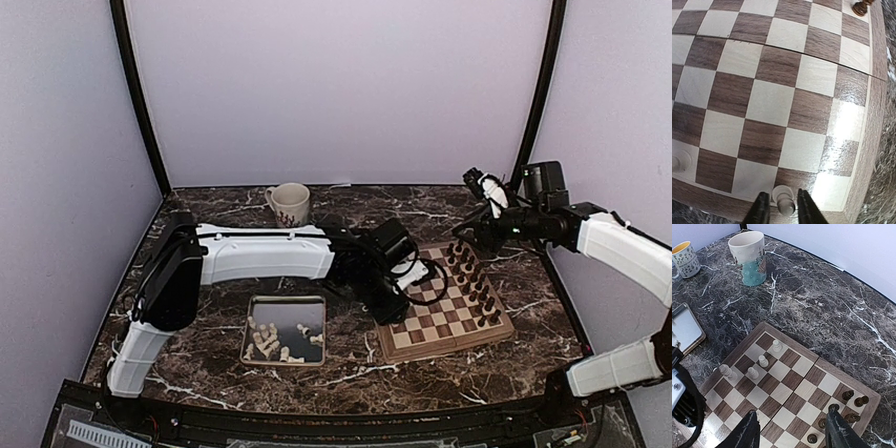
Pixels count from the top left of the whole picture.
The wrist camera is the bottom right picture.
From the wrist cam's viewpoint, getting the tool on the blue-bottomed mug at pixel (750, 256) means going up.
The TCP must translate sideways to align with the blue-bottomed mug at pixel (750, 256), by ten centimetres left.
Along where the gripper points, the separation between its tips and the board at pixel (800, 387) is fourteen centimetres.
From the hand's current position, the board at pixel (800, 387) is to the right.
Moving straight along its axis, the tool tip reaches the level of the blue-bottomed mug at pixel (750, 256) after thirty-three centimetres.
